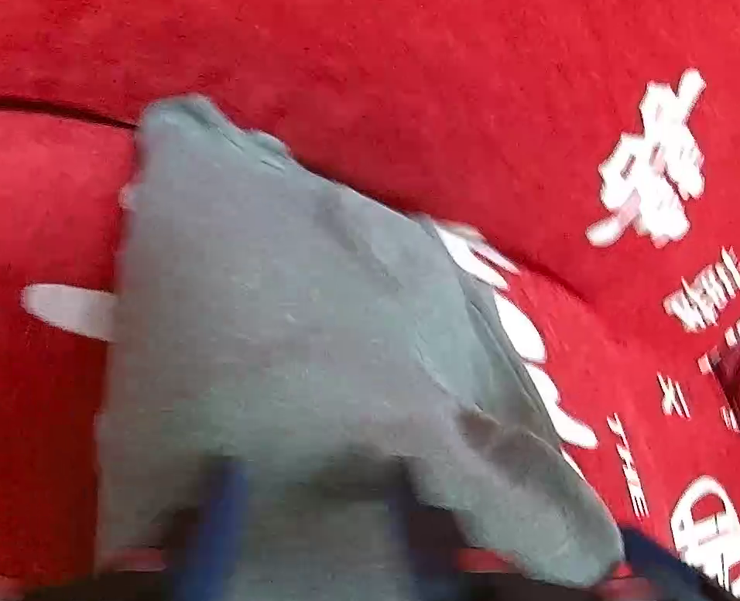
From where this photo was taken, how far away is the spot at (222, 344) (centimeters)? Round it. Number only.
15
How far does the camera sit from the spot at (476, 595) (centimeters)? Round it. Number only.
7
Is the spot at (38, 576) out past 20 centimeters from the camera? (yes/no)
No.
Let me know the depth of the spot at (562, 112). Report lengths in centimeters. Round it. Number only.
31
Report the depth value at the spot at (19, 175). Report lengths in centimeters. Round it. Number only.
20
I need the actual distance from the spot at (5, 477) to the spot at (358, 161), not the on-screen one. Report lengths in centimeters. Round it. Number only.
27
